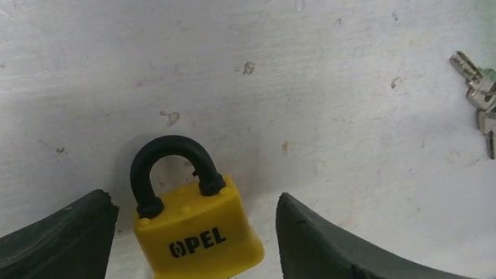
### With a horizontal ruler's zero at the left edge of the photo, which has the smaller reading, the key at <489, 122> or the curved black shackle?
The curved black shackle

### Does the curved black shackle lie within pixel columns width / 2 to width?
No

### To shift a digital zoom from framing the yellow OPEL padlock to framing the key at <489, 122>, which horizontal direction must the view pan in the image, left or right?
Right

